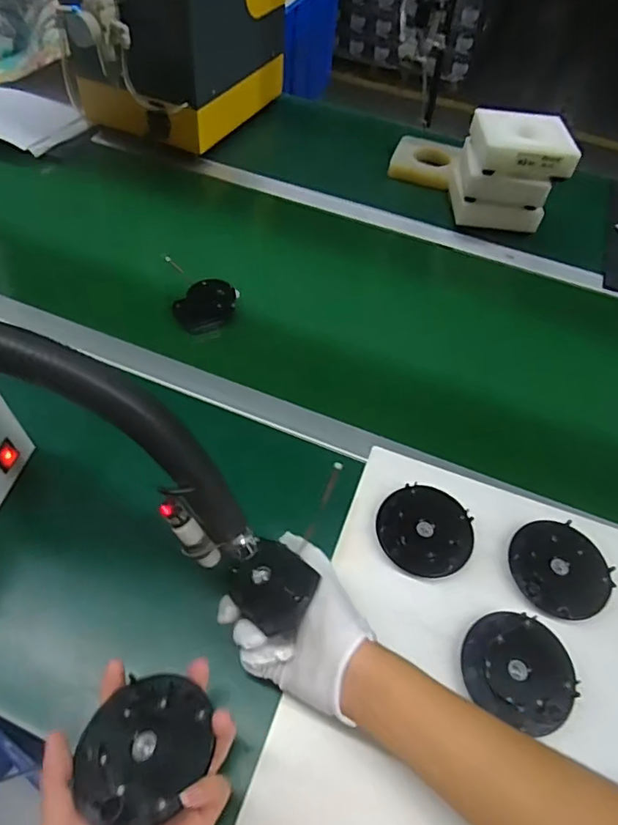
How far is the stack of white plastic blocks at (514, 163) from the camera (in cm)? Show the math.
Edges: (449, 170), (575, 170)
True span ≈ 20.3 cm
Span in pixels = 575 − 449 = 126 px
Focal length ≈ 530 px
Distance = focal length × true span / span in pixels = 530 × 20.3 / 126 = 85.4 cm
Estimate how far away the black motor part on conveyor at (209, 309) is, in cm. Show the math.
Edges: (172, 306), (236, 306)
True span ≈ 8.5 cm
Span in pixels = 236 − 172 = 64 px
Distance = focal length × true span / span in pixels = 530 × 8.5 / 64 = 70.4 cm
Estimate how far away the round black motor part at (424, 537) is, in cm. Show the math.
Edges: (375, 532), (474, 532)
True span ≈ 9.8 cm
Span in pixels = 474 − 375 = 99 px
Distance = focal length × true span / span in pixels = 530 × 9.8 / 99 = 52.5 cm
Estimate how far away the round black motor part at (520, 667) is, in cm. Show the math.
Edges: (522, 613), (522, 732)
True span ≈ 10.2 cm
Span in pixels = 732 − 613 = 119 px
Distance = focal length × true span / span in pixels = 530 × 10.2 / 119 = 45.4 cm
